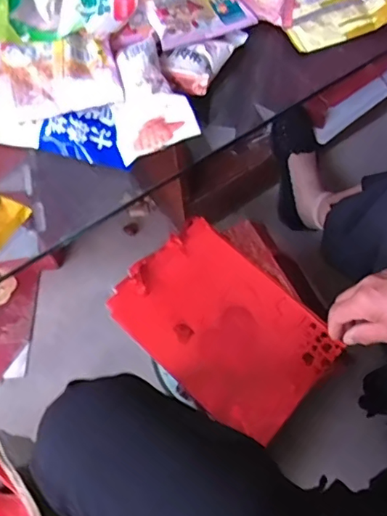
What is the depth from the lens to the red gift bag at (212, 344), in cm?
69.6
